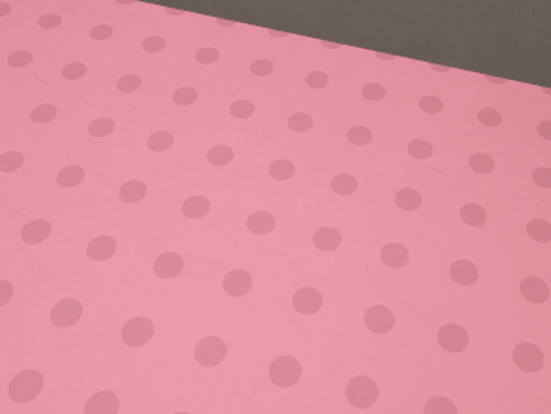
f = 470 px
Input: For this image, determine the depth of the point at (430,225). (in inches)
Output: Approximately 10.4 in
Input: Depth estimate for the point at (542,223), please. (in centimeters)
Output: Approximately 25.9 cm
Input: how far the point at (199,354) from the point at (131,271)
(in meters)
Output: Approximately 0.062 m
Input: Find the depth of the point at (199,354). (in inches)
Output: Approximately 9.3 in
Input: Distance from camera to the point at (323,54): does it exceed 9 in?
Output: Yes
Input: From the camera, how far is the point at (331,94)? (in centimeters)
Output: Approximately 32.7 cm
